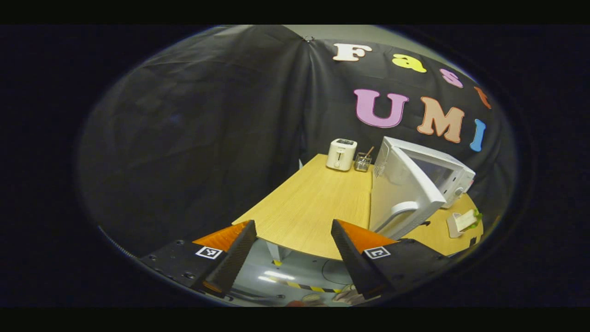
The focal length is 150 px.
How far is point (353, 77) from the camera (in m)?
0.652
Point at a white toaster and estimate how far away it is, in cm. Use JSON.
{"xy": [341, 154], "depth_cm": 65.9}
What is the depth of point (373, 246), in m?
0.083
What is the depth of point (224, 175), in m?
0.511
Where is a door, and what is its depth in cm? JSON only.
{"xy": [398, 193], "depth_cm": 26.2}
